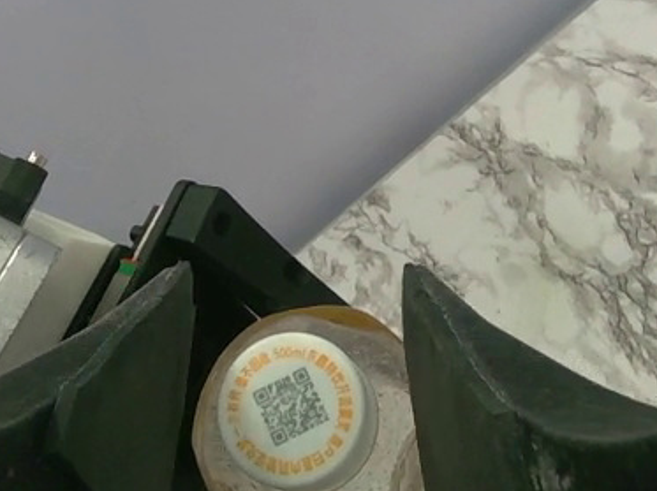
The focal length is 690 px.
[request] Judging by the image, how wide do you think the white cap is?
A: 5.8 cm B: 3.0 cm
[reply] B
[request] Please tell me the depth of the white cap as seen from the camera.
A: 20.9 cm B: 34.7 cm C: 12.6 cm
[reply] C
